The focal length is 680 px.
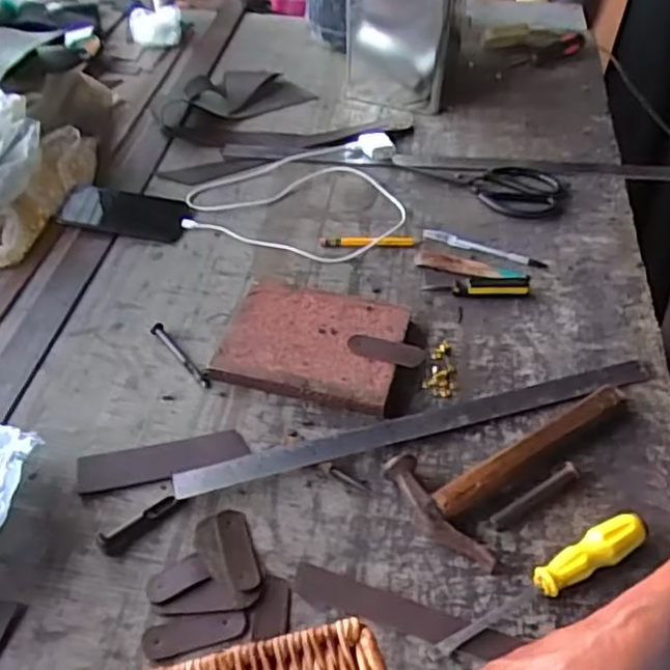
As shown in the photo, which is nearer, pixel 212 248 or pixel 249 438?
pixel 249 438

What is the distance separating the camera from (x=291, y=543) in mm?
581

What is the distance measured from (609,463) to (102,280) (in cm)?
59.1

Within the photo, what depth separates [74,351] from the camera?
0.741m

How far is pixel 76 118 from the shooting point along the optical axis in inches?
41.45

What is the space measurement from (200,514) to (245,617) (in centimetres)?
10.1

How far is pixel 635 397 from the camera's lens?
2.245 feet

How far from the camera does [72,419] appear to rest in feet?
2.218

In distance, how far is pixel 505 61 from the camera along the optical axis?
1.191m

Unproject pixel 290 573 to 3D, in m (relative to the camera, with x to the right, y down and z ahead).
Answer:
(-0.036, 0.196, 0.564)

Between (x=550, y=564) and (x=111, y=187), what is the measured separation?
0.739 meters

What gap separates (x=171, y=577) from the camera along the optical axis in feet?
1.823

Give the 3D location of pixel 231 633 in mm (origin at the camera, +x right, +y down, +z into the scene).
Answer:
(-79, 230, 527)

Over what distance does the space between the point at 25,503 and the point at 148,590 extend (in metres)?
0.151

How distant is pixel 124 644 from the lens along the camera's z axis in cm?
52.5

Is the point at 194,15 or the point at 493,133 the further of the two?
the point at 194,15

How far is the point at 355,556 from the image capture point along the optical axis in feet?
1.880

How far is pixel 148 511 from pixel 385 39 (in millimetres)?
969

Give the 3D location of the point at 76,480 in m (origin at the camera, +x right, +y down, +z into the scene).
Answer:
(-0.236, 0.133, 0.624)

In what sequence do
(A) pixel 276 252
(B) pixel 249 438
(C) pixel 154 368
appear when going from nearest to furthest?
(B) pixel 249 438, (C) pixel 154 368, (A) pixel 276 252

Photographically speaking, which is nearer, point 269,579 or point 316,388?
point 269,579

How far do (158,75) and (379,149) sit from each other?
47.8cm

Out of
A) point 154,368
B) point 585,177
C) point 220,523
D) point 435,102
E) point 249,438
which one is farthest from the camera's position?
point 435,102
